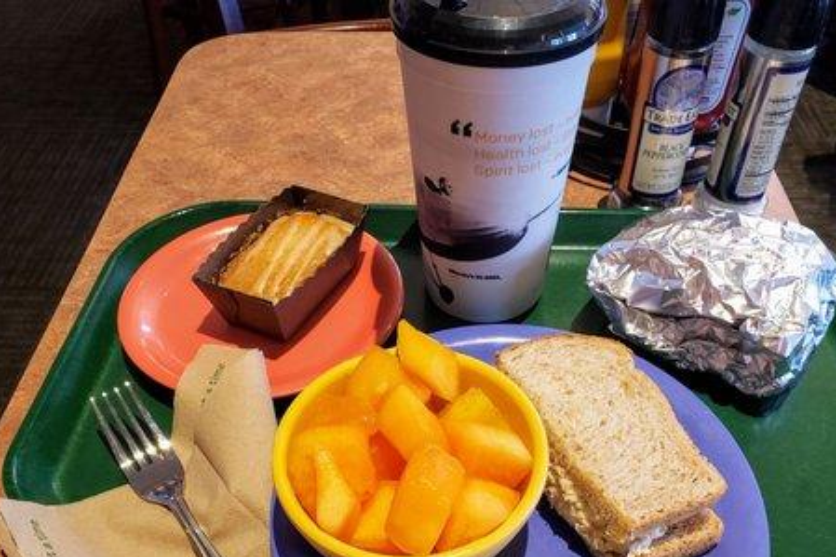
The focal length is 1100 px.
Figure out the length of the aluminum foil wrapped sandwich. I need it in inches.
About 5.2 inches.
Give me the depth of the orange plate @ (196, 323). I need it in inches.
About 24.2 inches.
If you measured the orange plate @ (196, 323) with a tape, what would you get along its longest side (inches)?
About 6.1 inches.
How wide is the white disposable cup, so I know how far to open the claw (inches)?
About 3.0 inches.
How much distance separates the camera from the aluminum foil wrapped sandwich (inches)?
About 22.6 inches.
